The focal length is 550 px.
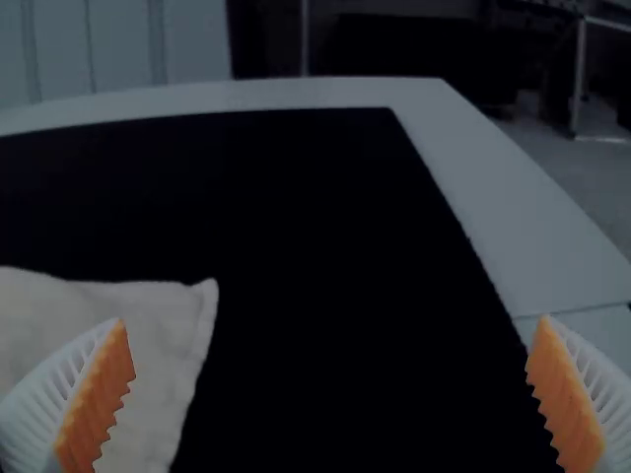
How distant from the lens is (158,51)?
3.293 m

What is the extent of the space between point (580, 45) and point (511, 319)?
3.130m

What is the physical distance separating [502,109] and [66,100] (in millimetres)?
3045

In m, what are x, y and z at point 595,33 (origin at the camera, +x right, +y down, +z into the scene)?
(2.036, -1.599, 3.272)

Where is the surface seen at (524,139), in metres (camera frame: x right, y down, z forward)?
(1.223, -0.652, 3.058)

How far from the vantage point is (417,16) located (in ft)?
12.189

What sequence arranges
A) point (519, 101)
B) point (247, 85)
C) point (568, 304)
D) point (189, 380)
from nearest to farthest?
point (189, 380) → point (568, 304) → point (247, 85) → point (519, 101)

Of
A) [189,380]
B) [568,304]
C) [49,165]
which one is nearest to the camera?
[189,380]

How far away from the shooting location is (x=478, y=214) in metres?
0.593

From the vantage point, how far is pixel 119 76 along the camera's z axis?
3350mm

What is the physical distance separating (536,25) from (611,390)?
164.00 inches

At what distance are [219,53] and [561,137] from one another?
2310 mm

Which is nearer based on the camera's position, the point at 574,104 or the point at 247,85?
the point at 247,85

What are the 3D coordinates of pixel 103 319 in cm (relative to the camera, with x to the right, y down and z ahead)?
(-16.9, 5.6, 38.6)

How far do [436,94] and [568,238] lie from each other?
54.8 centimetres

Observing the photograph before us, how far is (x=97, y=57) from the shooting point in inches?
127.92

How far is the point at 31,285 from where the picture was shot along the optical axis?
16.05 inches

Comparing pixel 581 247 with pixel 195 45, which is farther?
pixel 195 45

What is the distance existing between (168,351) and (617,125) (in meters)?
4.074

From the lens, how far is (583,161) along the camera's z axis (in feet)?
9.310

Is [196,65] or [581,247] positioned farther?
[196,65]

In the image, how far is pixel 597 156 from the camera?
9.597ft

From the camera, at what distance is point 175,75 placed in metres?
3.404
